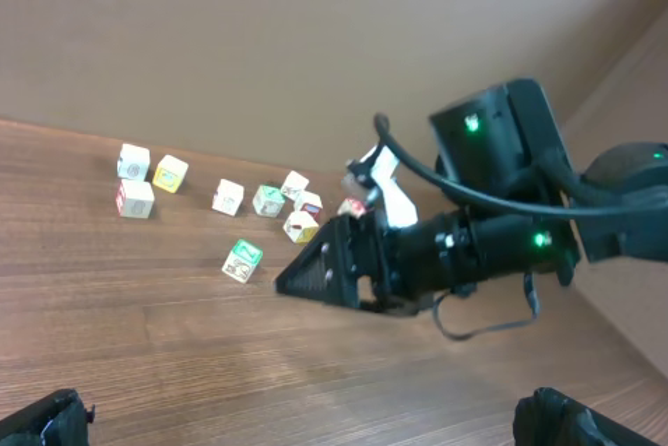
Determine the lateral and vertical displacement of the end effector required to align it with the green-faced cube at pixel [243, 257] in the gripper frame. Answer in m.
left by 0.069, down by 0.145
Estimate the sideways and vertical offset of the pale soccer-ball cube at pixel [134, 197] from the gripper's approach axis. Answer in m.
left by 0.182, down by 0.084
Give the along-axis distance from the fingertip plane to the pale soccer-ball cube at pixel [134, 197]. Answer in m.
0.380
